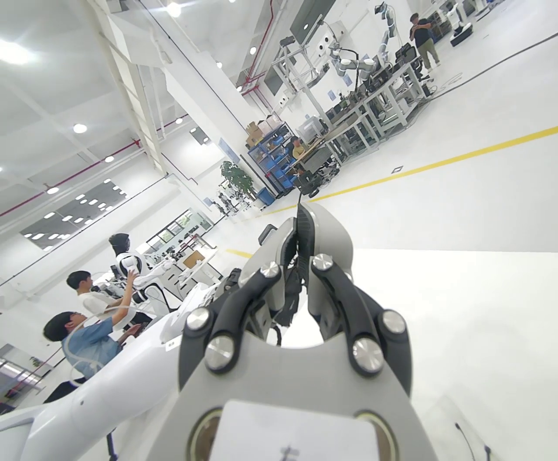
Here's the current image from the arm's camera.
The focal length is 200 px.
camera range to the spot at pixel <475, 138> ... 6.1 ft
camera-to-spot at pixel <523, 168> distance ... 4.2 ft
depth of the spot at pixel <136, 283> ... 7.0 ft
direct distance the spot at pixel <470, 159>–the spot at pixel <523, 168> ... 1.5 ft
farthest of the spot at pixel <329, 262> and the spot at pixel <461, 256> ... the spot at pixel <461, 256>
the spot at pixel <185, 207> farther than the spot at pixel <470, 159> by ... 14.3 ft
